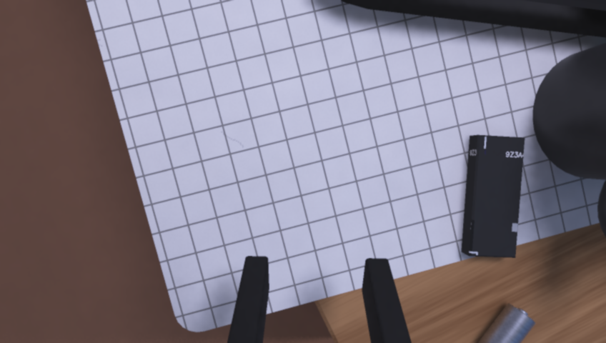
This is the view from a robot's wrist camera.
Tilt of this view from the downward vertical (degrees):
4
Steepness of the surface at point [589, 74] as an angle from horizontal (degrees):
90
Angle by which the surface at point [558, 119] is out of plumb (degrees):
0
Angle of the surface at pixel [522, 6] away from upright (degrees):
0
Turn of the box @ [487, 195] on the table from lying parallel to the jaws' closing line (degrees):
88
